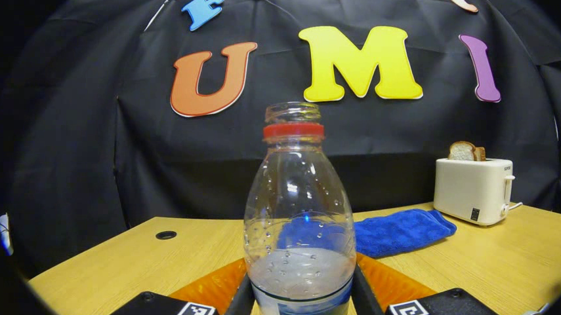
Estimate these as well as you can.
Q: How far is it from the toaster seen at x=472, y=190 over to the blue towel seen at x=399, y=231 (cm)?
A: 19.9 cm
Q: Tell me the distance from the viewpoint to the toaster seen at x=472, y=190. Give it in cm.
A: 28.3 cm
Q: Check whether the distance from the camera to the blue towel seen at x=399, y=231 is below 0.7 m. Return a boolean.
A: true
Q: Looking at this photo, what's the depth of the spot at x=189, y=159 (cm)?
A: 54.2 cm
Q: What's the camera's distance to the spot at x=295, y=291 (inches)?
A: 3.2 in
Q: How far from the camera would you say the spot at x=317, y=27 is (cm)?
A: 50.8 cm
